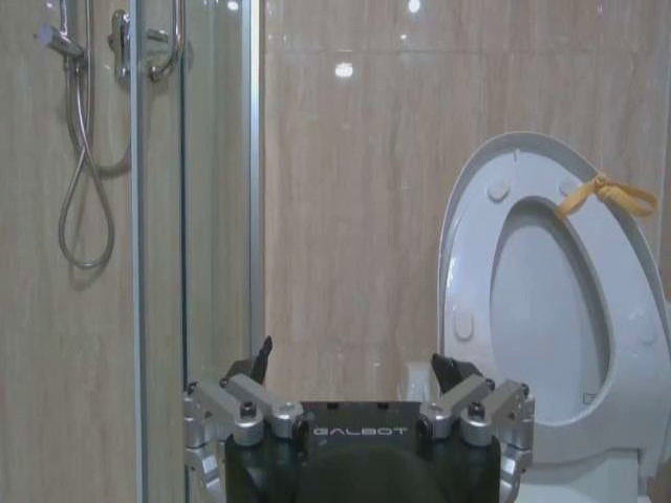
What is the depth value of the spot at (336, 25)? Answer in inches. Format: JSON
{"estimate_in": 34.9}

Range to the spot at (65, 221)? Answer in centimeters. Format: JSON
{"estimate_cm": 90.9}

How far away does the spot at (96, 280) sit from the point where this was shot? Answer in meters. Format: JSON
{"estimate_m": 0.915}

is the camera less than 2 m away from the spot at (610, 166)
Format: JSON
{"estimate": true}

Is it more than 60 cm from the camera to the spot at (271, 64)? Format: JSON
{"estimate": true}

